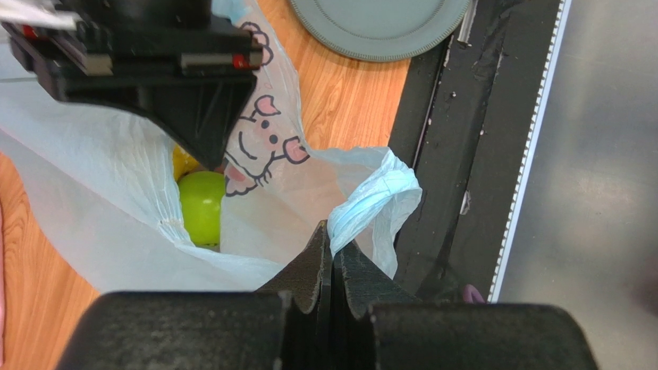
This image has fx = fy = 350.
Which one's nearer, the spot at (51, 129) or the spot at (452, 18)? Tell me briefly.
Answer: It looks like the spot at (51, 129) is nearer.
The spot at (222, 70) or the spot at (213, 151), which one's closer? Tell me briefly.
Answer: The spot at (222, 70) is the nearer one.
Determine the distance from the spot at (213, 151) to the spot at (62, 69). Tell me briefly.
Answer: My estimate is 0.10 m.
